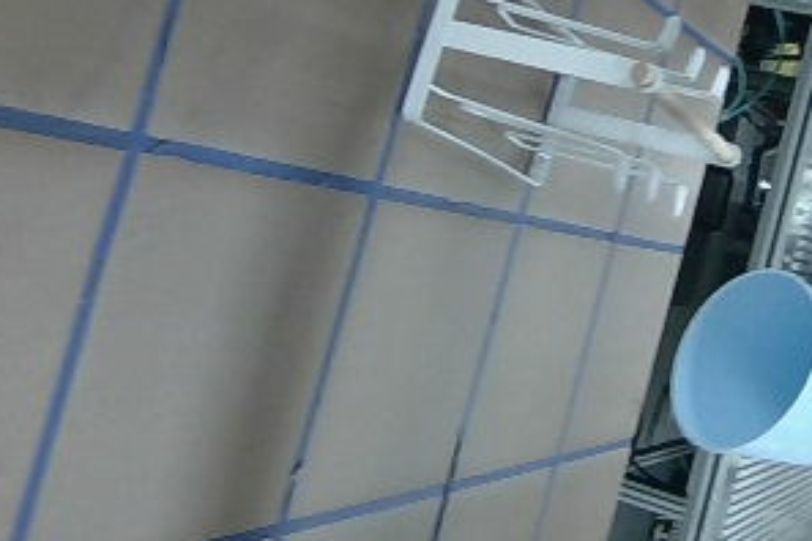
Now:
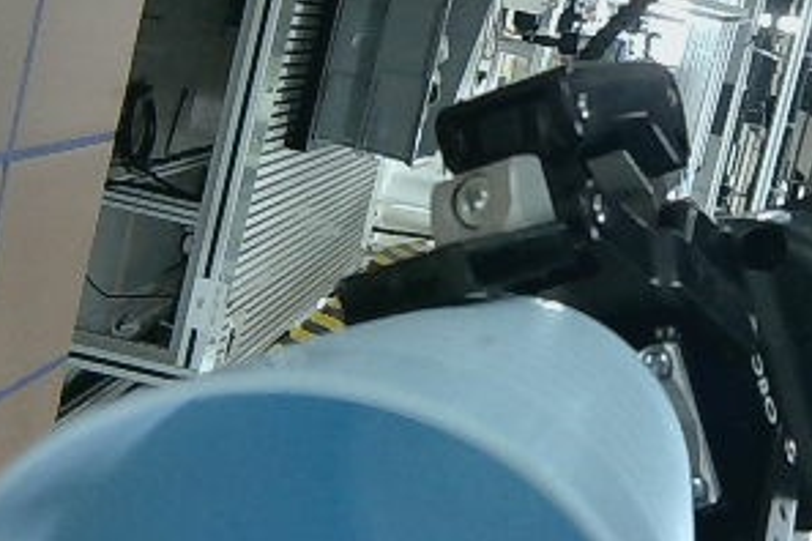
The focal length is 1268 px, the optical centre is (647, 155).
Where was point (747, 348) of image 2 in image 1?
moved
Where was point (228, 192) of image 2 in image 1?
[710, 493]
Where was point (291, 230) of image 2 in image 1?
[762, 532]
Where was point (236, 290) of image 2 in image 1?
out of view
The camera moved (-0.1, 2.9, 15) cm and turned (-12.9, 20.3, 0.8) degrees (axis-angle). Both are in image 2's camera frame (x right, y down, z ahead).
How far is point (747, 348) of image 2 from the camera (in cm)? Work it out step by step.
Match in image 1: it moved, so can't triangulate
Depth ≈ 25.0 cm
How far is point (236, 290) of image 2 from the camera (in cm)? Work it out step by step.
Match in image 1: out of view, so can't triangulate
Depth ≈ 199.0 cm
